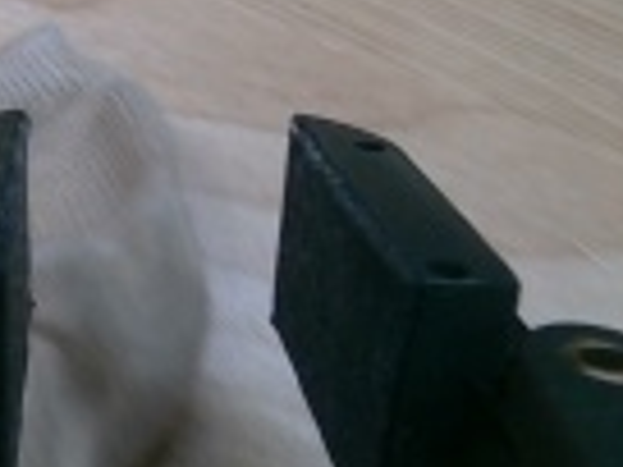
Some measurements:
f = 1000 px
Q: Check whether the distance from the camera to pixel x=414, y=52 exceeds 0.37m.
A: No.
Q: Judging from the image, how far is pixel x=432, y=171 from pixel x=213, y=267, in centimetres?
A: 3.5cm.
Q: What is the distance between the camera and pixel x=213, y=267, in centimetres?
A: 13.7cm.
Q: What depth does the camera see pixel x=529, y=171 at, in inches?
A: 6.0in.
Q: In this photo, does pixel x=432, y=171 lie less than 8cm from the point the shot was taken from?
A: No.
